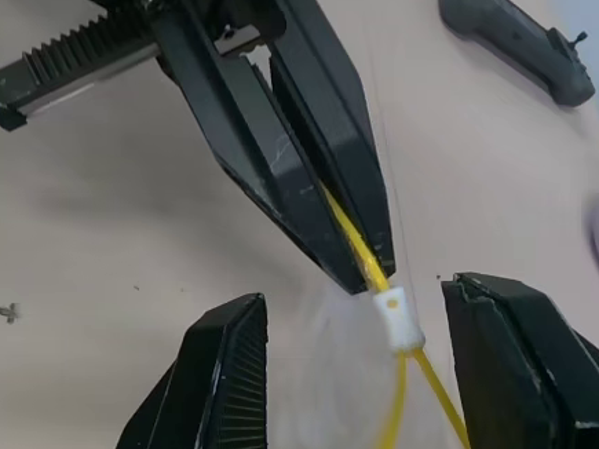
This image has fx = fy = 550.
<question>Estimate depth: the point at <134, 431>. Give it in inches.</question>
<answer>2.6 inches</answer>
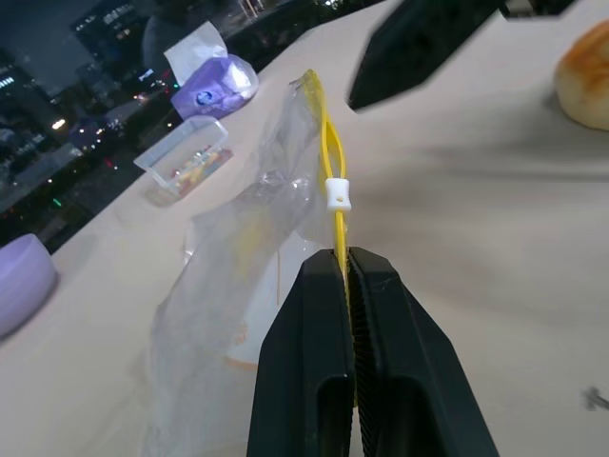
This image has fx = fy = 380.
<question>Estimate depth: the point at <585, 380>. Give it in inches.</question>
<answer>4.8 inches</answer>
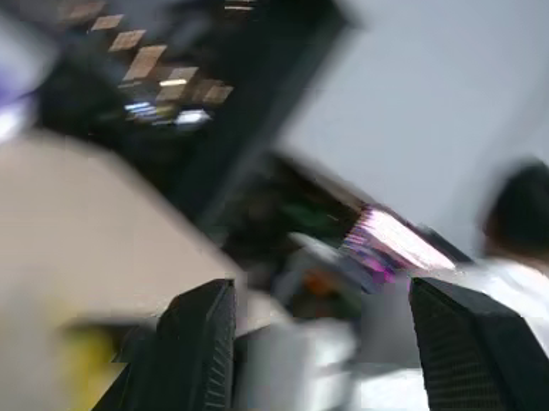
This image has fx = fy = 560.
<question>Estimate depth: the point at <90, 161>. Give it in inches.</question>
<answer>31.6 inches</answer>
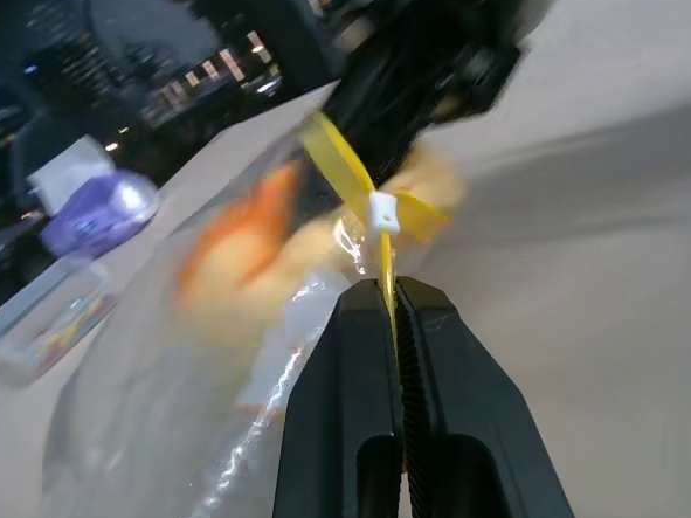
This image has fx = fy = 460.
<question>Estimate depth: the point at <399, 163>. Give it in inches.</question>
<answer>5.7 inches</answer>
